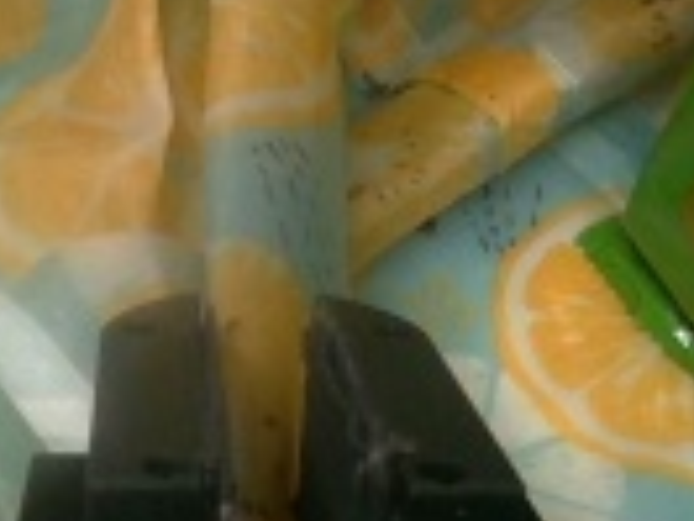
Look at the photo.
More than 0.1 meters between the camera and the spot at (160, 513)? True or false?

false

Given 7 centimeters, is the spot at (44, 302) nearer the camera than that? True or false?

false

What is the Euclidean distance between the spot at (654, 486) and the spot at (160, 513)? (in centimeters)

11 centimeters

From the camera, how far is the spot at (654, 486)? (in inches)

7 inches

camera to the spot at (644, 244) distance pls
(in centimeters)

19 centimeters

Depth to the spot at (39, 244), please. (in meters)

0.12 meters

